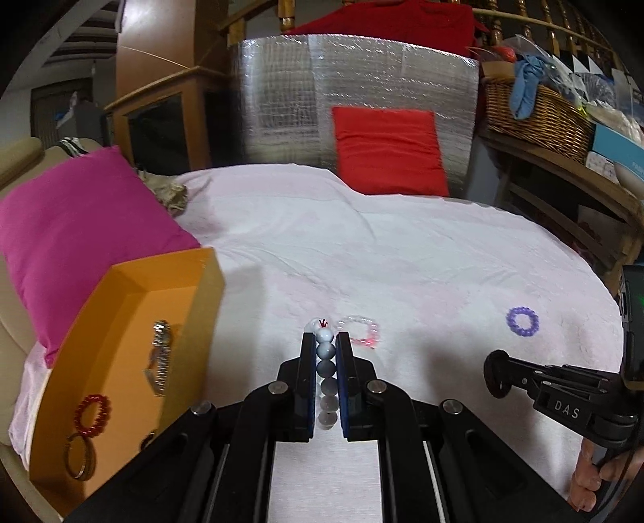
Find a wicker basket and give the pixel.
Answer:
(535, 117)

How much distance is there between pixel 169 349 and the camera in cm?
24.1

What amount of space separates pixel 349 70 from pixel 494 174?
0.84 m

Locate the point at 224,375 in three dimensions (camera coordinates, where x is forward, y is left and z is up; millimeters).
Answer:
(224, 99, -102)

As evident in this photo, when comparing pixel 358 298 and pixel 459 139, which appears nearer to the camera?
pixel 358 298

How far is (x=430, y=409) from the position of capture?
0.214 ft

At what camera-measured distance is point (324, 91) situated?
0.76 m

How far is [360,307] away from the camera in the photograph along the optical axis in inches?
11.91

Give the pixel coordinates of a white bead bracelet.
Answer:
(326, 354)

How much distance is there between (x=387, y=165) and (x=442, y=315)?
2.057 ft

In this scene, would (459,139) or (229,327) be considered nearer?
(229,327)

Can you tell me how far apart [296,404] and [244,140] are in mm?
1071

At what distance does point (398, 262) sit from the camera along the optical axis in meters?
0.37

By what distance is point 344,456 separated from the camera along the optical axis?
162 mm

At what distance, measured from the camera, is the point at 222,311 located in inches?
11.69

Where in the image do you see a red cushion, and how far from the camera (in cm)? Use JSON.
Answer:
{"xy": [389, 151], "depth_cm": 75.3}

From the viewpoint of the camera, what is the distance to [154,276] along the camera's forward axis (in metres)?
0.32

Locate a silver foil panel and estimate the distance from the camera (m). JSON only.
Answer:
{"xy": [354, 93], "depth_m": 0.760}

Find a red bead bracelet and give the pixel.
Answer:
(91, 414)

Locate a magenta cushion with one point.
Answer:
(77, 225)

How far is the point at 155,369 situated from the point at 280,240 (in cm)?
31.3

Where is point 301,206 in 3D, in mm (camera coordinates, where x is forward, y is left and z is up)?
(529, 44, 154)

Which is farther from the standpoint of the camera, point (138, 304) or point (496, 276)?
point (496, 276)
